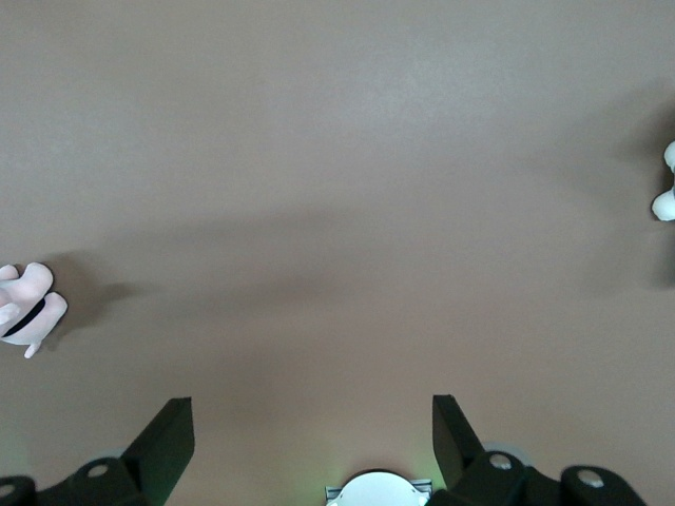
need distance the point at (632, 79) to the point at (167, 261)
(1) 135.1 cm
(2) 69.3 cm
Answer:
2
Seen from the camera, which is farther off, the point at (283, 432) or the point at (632, 79)?
(1) the point at (283, 432)
(2) the point at (632, 79)
Answer:
1
quick q: the point at (403, 395) under 30 cm from the cam?
(1) Yes
(2) No
Answer:
2
Estimate how far from the lens the point at (302, 258) is.
(1) 60.7 cm
(2) 43.1 cm
(3) 85.5 cm
Answer:
1
the camera and the point at (544, 86) less than 22 cm apart?
(1) No
(2) Yes
Answer:
1
